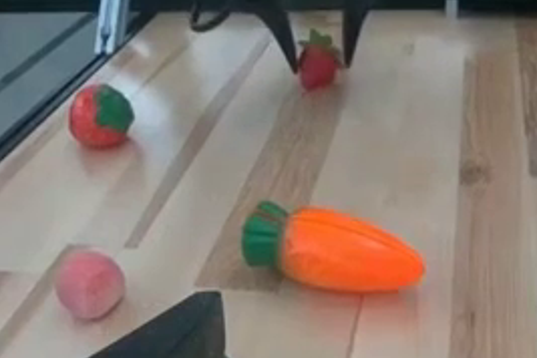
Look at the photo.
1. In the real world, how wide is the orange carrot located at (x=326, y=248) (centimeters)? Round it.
4 cm
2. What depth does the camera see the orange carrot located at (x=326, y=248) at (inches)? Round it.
12 in
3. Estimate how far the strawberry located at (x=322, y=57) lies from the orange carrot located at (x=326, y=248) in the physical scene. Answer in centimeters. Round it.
24 cm
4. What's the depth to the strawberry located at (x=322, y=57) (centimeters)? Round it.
51 cm
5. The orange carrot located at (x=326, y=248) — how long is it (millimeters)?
89 mm
